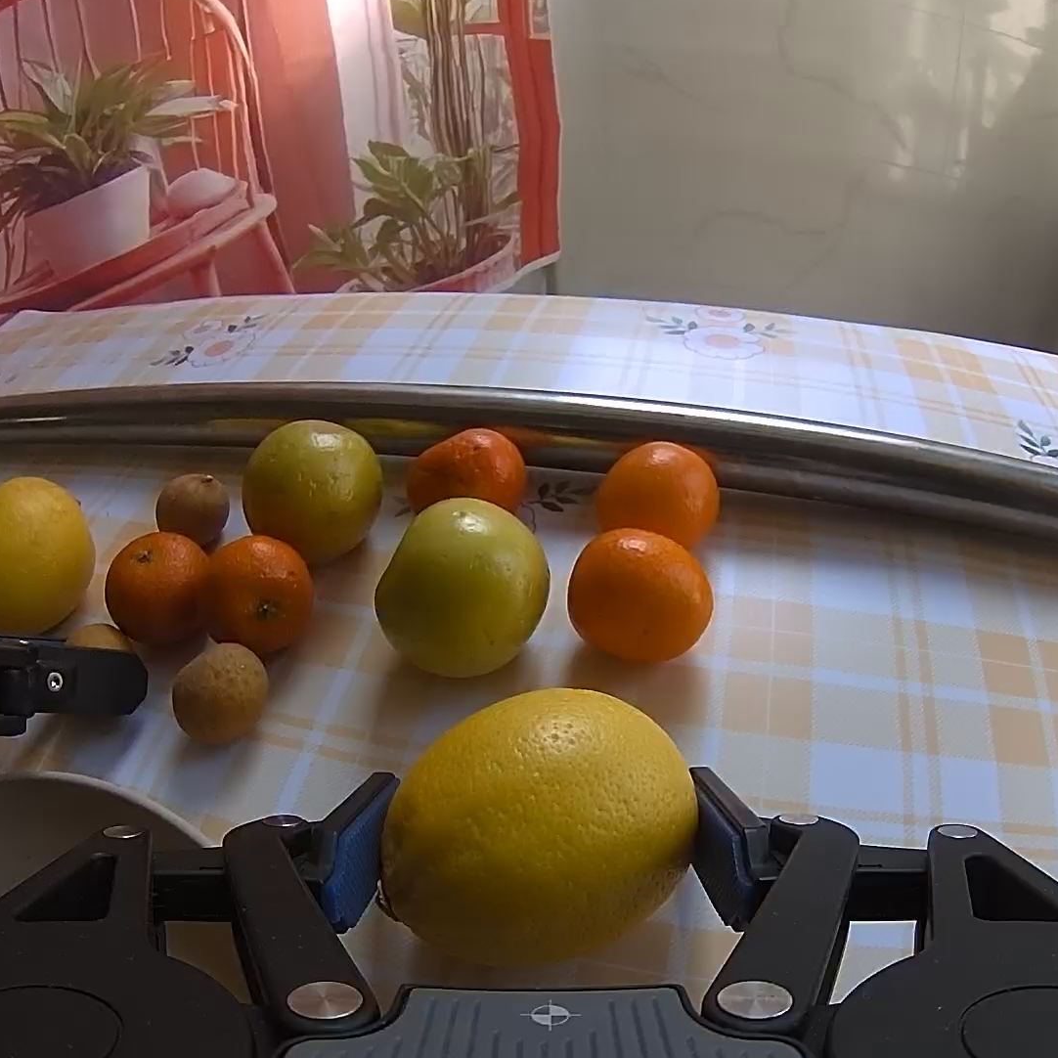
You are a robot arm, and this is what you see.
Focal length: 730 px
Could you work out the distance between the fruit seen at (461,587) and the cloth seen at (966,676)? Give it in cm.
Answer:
15.0 centimeters.
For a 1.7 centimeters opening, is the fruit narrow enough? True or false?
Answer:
False.
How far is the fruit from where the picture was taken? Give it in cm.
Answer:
17.9 centimeters.
